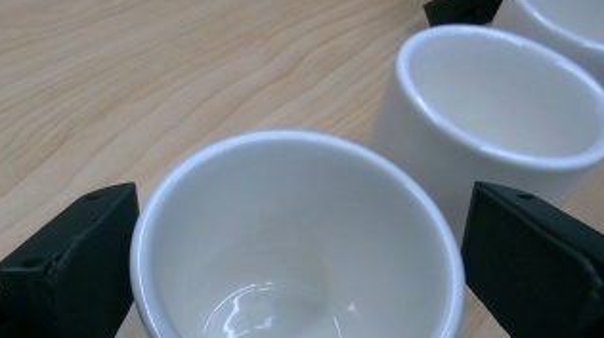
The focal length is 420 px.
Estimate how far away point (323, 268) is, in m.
0.123
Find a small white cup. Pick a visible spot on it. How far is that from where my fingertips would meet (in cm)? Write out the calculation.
Where the fingertips would meet: pixel (297, 203), depth: about 10.8 cm
Small white cup: pixel (497, 115), depth: about 14.4 cm
Forward = object depth - fingertip depth = 14.4 - 10.8 = 3.6 cm
Right of the fingertips: about 7.2 cm
Down from the fingertips: about -3.3 cm
Distance = sqrt(forward^2 + right^2 + down^2) = sqrt(3.6^2 + 7.2^2 + (-3.3)^2) = 8.7 cm
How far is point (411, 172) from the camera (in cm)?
12.0
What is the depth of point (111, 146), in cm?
18.2
